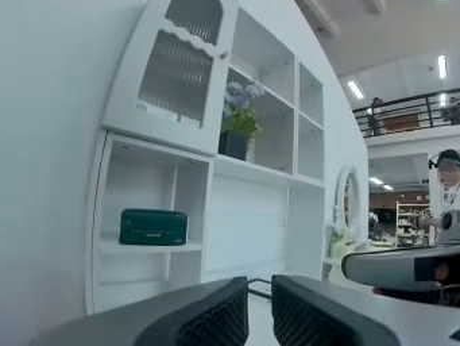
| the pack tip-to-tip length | 15.6 cm |
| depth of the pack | 44.5 cm |
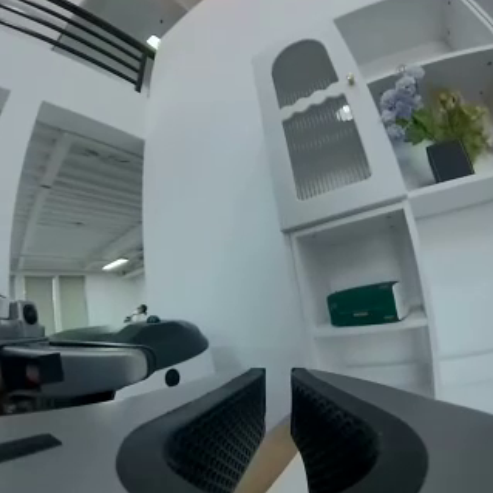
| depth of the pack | 46.8 cm |
